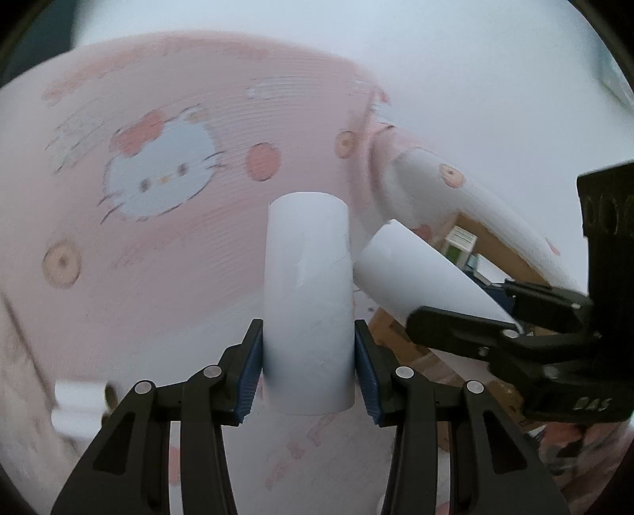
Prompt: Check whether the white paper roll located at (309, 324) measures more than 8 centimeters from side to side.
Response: no

